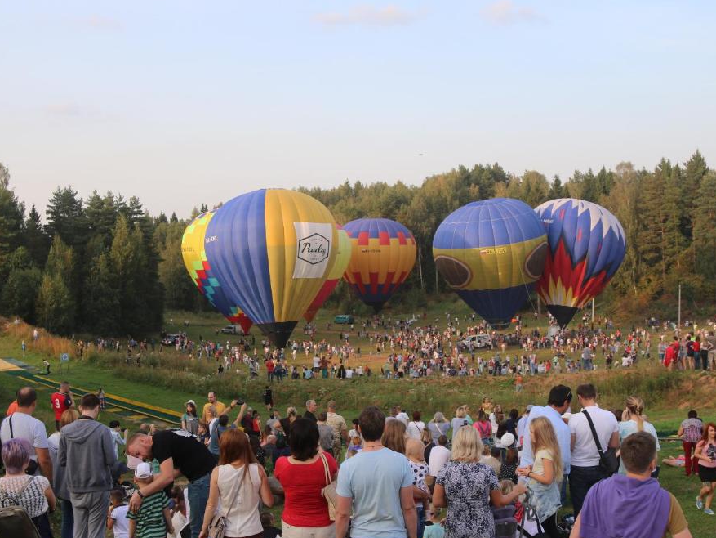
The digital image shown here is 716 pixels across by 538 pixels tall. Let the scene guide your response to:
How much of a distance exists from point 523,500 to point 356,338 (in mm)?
43312

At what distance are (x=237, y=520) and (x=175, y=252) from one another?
74660mm

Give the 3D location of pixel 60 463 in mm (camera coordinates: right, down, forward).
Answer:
(-2213, 1444, 6164)

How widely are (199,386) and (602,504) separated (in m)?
20.9

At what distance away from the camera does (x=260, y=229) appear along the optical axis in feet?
111

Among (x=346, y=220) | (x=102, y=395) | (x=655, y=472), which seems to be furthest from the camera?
(x=346, y=220)

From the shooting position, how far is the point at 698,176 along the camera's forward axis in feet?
201

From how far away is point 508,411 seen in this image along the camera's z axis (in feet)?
61.6

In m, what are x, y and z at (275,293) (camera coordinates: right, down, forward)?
(-3.38, 0.99, 33.97)

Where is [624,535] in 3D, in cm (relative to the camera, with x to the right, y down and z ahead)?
(122, 121, 381)

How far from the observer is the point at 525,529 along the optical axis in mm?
5625

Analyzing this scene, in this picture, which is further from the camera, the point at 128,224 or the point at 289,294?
the point at 128,224

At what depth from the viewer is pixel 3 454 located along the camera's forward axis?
5.48 m

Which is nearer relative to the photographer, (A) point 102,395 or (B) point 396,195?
(A) point 102,395

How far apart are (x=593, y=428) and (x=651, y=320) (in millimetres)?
46535

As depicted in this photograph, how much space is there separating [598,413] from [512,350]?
107 ft

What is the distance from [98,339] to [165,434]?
44761mm

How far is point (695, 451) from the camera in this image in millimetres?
9481

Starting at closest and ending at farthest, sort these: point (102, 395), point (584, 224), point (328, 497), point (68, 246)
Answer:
point (328, 497)
point (102, 395)
point (584, 224)
point (68, 246)

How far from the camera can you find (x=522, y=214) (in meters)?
40.4

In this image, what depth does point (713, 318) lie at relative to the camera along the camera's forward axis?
52.2 meters

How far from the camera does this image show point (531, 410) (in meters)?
6.14
